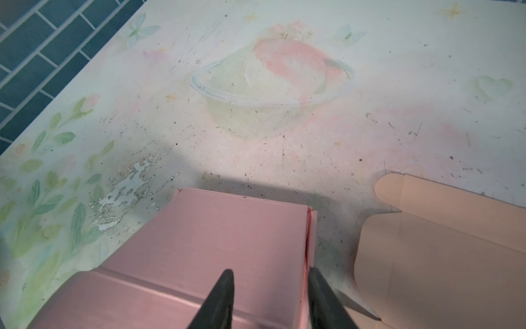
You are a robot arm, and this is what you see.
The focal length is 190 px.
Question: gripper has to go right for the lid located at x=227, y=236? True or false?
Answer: false

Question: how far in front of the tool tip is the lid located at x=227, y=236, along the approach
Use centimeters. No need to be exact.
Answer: Roughly 5 cm.

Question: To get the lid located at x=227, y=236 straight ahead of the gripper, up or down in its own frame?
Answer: For pointing at the lid located at x=227, y=236, the required vertical shift in gripper coordinates is down.

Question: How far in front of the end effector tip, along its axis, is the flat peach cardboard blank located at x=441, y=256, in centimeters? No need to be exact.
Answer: It's 6 cm.

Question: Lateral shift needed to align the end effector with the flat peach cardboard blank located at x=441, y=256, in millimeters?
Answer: Roughly 171 mm to the right for the flat peach cardboard blank located at x=441, y=256.

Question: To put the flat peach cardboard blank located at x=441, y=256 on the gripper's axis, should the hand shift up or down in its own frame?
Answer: For pointing at the flat peach cardboard blank located at x=441, y=256, the required vertical shift in the gripper's frame is down.

